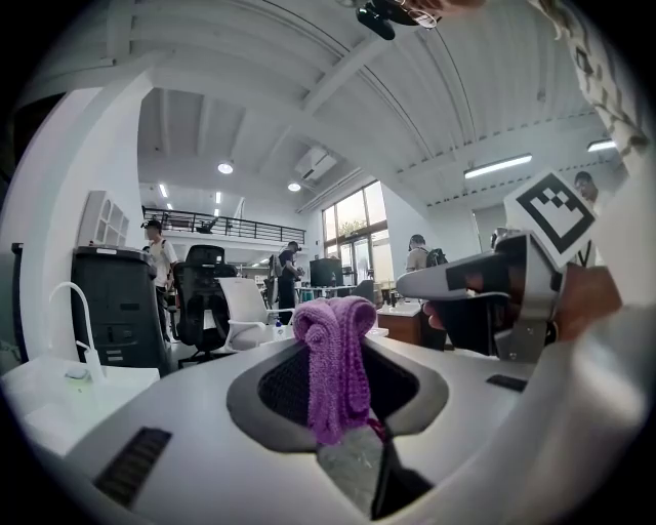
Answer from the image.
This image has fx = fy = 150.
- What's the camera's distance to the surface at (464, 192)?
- 282 cm.
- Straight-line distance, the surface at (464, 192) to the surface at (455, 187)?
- 49 cm.
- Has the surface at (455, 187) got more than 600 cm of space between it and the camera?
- No.
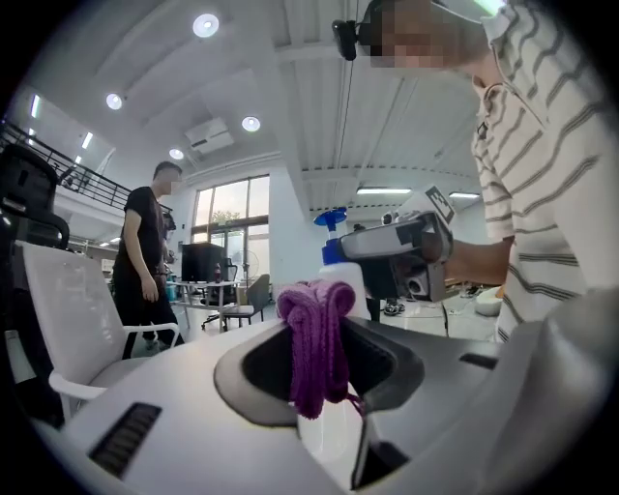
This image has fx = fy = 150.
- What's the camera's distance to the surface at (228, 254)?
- 458 cm.
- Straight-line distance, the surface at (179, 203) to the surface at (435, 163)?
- 807 cm.
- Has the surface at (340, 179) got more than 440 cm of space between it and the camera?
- No.
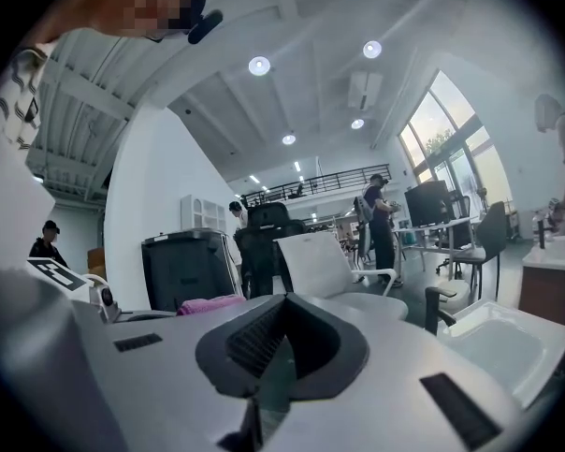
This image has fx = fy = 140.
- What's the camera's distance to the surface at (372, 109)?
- 380 cm.
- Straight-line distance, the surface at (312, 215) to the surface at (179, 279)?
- 585 cm.
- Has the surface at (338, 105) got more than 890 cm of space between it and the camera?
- No.
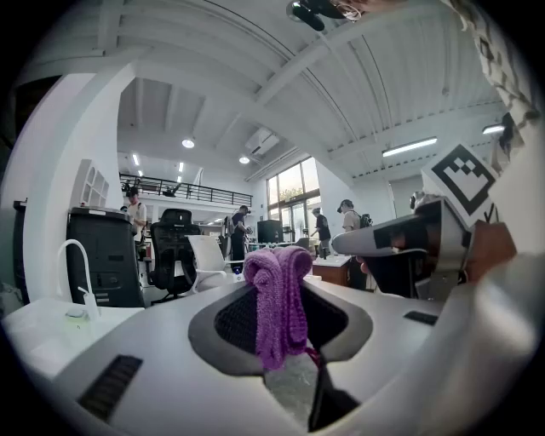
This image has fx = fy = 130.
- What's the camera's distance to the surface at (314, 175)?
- 519 cm.
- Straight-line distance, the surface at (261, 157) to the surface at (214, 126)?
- 286 cm.
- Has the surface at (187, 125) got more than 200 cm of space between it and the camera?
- Yes.
